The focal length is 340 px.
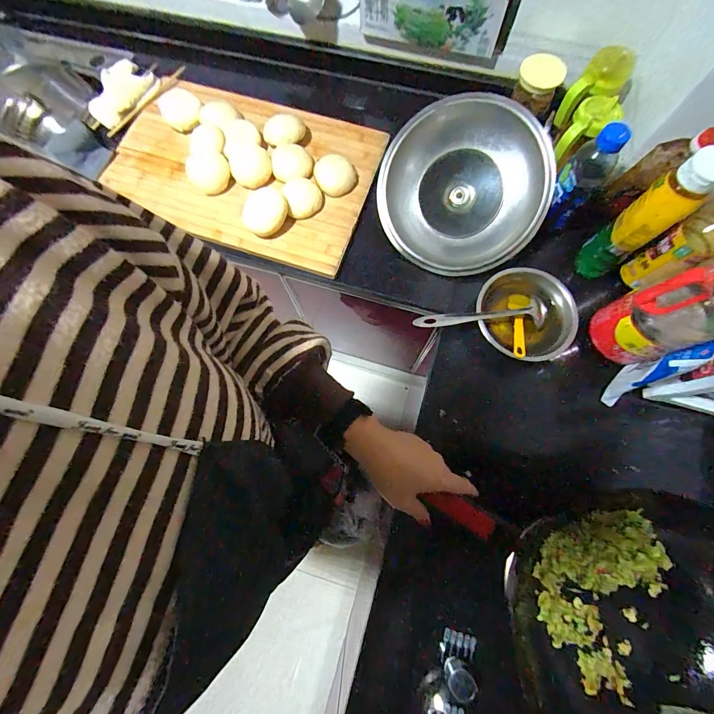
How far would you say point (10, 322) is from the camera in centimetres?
14.6

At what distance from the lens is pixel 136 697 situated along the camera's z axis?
16.2 centimetres

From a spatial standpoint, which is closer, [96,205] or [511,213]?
[96,205]

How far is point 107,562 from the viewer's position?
16.0cm

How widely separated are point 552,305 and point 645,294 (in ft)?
0.40

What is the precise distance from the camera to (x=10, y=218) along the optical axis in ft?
0.49

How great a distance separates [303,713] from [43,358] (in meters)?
1.42

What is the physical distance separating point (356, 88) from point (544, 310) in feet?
2.19

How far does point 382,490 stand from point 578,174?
22.70 inches

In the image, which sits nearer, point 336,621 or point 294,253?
point 294,253

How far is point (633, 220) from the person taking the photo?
0.51m

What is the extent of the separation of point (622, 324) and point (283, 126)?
2.330ft

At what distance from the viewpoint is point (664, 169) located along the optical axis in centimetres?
49.7

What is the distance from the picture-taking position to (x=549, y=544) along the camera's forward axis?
450 mm

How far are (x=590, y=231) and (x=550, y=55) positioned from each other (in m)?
0.34

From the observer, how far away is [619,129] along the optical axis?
0.47 meters

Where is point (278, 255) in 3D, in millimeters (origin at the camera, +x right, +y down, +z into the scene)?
(-151, -195, 653)

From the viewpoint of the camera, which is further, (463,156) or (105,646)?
(463,156)

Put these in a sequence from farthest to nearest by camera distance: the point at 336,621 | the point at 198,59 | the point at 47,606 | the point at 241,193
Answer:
the point at 336,621 > the point at 198,59 > the point at 241,193 > the point at 47,606

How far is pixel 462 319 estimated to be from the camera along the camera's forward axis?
568 millimetres

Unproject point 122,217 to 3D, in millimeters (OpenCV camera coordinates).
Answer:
(-143, -85, 206)

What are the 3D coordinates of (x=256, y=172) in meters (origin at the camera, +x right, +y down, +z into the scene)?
(-0.201, -0.368, 0.677)

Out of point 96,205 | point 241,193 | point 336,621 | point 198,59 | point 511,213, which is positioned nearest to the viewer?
point 96,205
